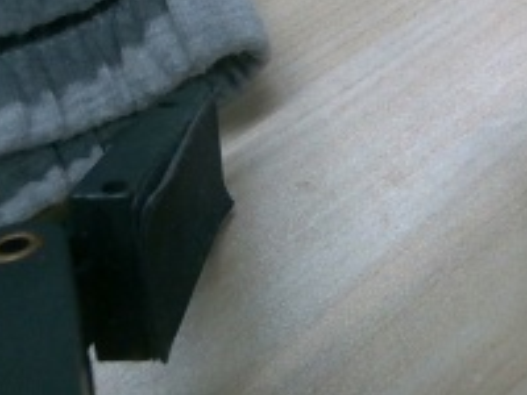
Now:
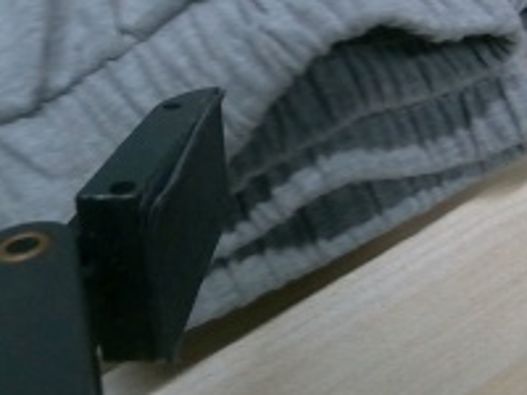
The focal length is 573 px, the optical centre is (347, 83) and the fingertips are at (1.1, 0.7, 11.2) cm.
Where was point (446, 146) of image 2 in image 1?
[83, 95]
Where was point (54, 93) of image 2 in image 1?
out of view
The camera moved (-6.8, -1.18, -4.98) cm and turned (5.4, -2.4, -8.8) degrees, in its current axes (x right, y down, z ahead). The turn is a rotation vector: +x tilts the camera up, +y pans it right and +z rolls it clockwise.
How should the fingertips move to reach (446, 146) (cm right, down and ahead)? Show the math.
In image 1: (83, 95)
Lens distortion: small
Corrected for the turn = (83, 95) rotated by (-5.4, 2.4, 8.8) degrees = (108, 110)
Shift in x = 108 - 446 = -338 px
Pixels from centre = 108 - 347 = -239 px
Depth = (focal length · move right - pixels from centre · move ahead) / shift = (573 · (-6.8) - (-239) · (-4.98)) / (-338) = (-3896.4 - 1190.22) / (-338) = -5086.62 / (-338) = 15.0 cm
Right of the camera = (x - centre x) · depth / focal length = (446 - 347) · 15.0 / 573 = 2.6 cm
Down from the camera = (y - centre y) · depth / focal length = (146 - 83) · 15.0 / 573 = 1.6 cm
From the fingertips = (right, down, depth) - fingertips = (2.6, 1.6, 15.0) - (1.1, 0.7, 11.2) = (1.5, 0.9, 3.8) cm
If I closed now, would that point be between the fingertips? no
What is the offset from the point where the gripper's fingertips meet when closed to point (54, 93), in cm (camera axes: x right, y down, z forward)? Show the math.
In image 1: out of view, so can't triangulate
Depth ≈ 12.7 cm
Right of the camera = (x - centre x) · depth / focal length = (54 - 347) · 12.7 / 573 = -6.5 cm
Down from the camera = (y - centre y) · depth / focal length = (93 - 83) · 12.7 / 573 = 0.2 cm
From the fingertips = (right, down, depth) - fingertips = (-6.5, 0.2, 12.7) - (1.1, 0.7, 11.2) = (-7.6, -0.5, 1.5) cm
If I closed now, would that point be between the fingertips? no
